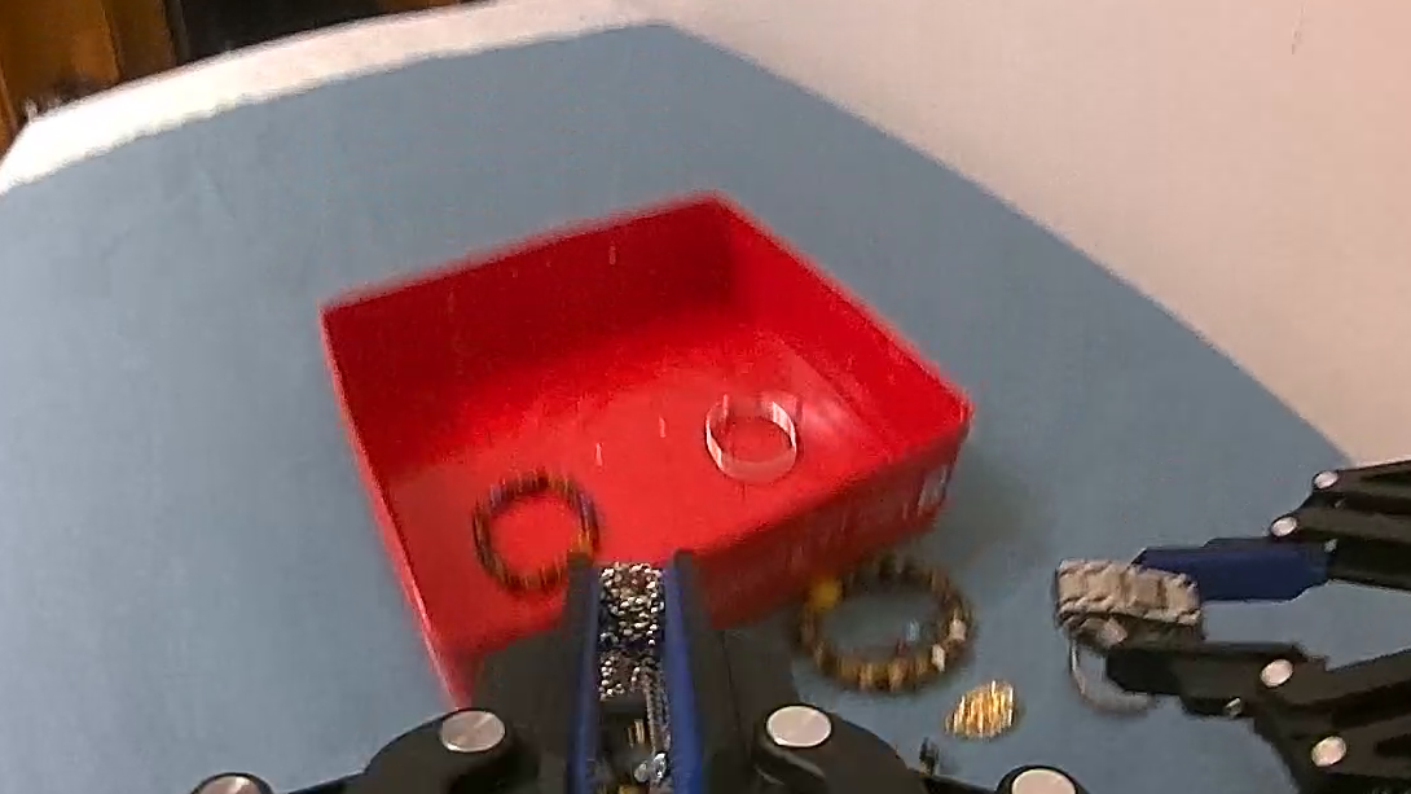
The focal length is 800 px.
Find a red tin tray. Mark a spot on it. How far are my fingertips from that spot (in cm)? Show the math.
Where the fingertips would meet: at (624, 576), depth ≈ 13.1 cm
Red tin tray: at (581, 351), depth ≈ 46.2 cm
Forward = object depth − fingertip depth = 46.2 − 13.1 = 33.1 cm
Right of the fingertips ≈ -2.5 cm
Down from the fingertips ≈ -4.5 cm
Total distance = √(forward² + right² + down²) = √(33.1² + (-2.5)² + (-4.5)²) = 33.5 cm
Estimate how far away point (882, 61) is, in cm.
78.4
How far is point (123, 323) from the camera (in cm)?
49.5
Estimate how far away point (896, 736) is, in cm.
27.3
